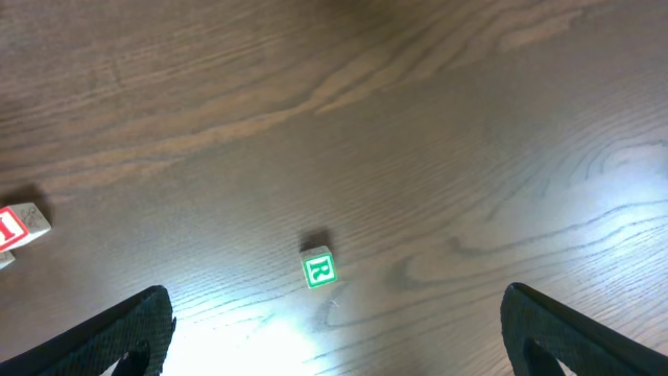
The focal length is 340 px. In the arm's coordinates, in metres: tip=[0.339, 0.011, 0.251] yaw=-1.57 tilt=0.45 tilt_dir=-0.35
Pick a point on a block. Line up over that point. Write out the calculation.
Block: at (320, 275)
Where the gripper would land: (289, 218)
Gap right in the image ≈ 0.029 m
Gap up in the image ≈ -0.053 m
Image right, in the arm's axes = (cos(yaw), sin(yaw)) = (cos(-1.57), sin(-1.57)) = (0.001, -1.000)
Image up, in the arm's axes = (-sin(yaw), cos(yaw)) = (1.000, 0.001)
Move = gap right * image right + gap up * image up = 0.029 * (0.001, -1.000) + (-0.053) * (1.000, 0.001) = (-0.053, -0.029) m
Goal = tip + move = (0.339, 0.011) + (-0.053, -0.029) = (0.286, -0.018) m
Length of the move = sqrt((-0.053)^2 + (-0.029)^2) = 0.060 m
Lined up before the move (within 0.02 m)? 0.060 >= 0.02, so no
